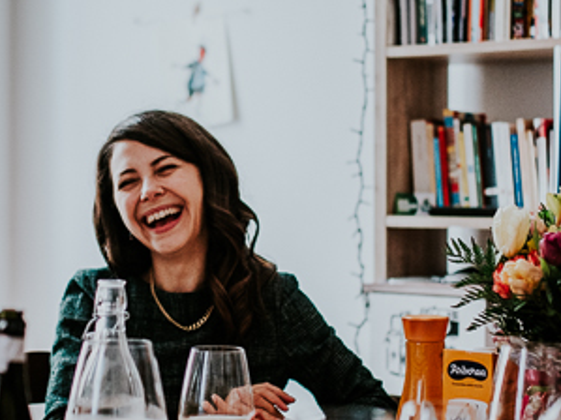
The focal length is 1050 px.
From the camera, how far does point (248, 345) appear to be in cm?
224

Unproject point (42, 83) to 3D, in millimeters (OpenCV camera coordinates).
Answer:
(-874, -464, 3805)

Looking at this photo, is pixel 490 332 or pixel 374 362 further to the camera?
pixel 374 362

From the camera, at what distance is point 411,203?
3.02 meters

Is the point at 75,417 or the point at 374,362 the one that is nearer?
the point at 75,417

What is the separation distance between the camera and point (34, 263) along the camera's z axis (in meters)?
3.80

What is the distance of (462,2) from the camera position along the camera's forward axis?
295cm

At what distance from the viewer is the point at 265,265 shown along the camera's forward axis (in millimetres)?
2356

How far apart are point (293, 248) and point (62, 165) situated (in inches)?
37.1

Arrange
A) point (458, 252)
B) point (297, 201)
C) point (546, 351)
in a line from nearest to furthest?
1. point (546, 351)
2. point (458, 252)
3. point (297, 201)

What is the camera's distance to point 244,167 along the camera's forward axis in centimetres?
352

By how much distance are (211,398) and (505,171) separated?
179cm

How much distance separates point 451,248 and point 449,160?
112 centimetres

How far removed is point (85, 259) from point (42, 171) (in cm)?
37

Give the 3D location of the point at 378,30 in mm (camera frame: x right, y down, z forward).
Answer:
(275, -507, 2994)

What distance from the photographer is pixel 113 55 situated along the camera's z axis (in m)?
3.72

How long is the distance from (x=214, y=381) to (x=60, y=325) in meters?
0.91

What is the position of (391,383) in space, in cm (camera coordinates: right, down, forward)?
(33, 53, 318)

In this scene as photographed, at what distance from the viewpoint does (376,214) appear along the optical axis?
3.00m

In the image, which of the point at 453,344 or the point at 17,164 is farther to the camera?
the point at 17,164

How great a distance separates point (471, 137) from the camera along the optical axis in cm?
298

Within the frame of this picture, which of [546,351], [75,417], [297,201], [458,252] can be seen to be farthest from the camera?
[297,201]

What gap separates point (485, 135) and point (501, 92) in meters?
0.24
